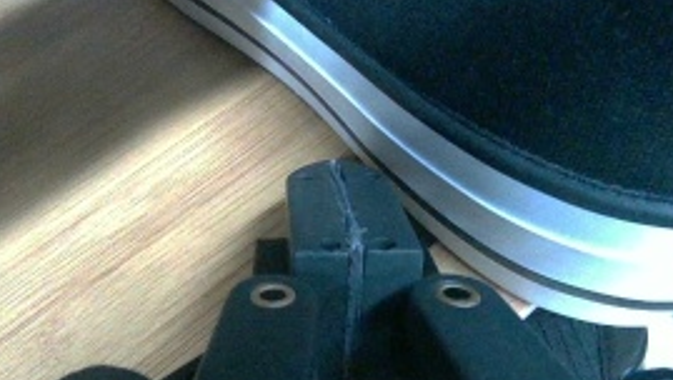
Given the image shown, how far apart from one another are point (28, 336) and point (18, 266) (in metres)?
0.02

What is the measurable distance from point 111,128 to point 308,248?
0.270 ft

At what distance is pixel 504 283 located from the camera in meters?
0.10

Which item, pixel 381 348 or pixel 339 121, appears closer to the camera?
pixel 381 348

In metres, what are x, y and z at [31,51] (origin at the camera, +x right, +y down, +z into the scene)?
(-0.091, -0.041, 0.153)

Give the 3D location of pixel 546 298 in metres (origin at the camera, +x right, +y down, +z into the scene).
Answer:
(0.034, 0.018, 0.093)

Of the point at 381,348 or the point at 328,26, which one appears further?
the point at 328,26

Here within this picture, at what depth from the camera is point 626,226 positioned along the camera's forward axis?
9.2cm

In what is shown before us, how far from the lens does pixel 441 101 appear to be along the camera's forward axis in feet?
0.34

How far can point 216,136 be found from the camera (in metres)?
0.13

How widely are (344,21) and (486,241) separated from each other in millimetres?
54

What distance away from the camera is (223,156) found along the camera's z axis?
0.421ft

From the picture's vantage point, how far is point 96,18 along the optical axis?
0.16m

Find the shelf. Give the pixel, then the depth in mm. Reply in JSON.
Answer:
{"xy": [1, 181], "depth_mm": 130}

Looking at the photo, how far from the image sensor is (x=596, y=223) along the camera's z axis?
94 millimetres

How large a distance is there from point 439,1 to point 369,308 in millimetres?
63

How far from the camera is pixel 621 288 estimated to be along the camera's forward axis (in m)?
0.09

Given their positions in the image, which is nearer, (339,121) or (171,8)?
(339,121)
